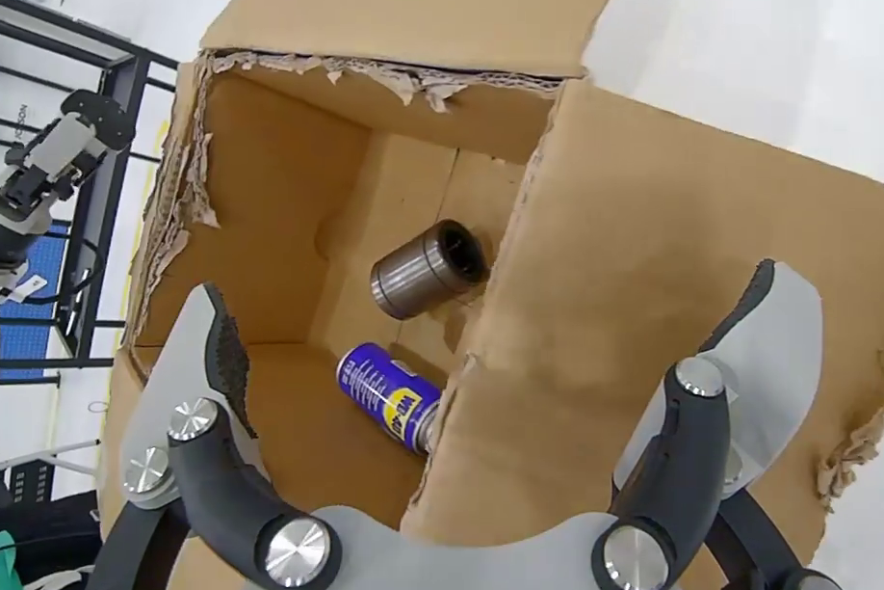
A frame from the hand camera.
The span of the cylinder near (425, 268) along its longest direction is 8.6 cm.
From where the picture was taken, the cylinder near (425, 268) is about 31.5 cm away.
The width of the cylinder near (425, 268) is 4.9 cm.
From the box near (278, 171) to the cylinder near (425, 268) it is 16.3 cm.
